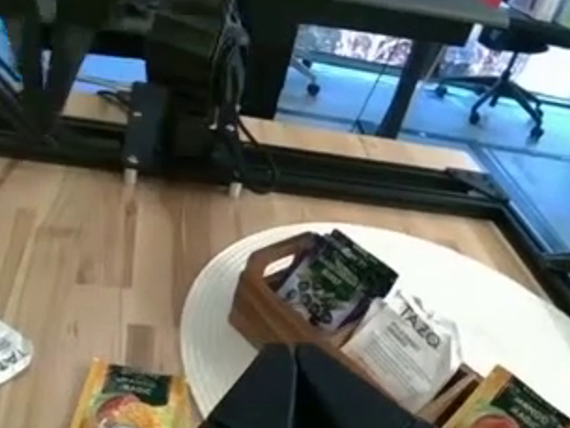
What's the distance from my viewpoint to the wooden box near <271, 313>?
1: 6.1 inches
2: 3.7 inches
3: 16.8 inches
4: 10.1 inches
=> 3
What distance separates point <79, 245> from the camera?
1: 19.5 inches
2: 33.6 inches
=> 1
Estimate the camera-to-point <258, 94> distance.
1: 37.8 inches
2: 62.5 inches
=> 1
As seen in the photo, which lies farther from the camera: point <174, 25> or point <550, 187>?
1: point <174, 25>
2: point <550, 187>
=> 2
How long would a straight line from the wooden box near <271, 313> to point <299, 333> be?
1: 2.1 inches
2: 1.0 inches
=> 2
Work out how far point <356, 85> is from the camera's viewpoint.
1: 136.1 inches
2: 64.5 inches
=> 1
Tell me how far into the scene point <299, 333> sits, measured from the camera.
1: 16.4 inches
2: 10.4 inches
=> 1
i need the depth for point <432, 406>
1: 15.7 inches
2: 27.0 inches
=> 1
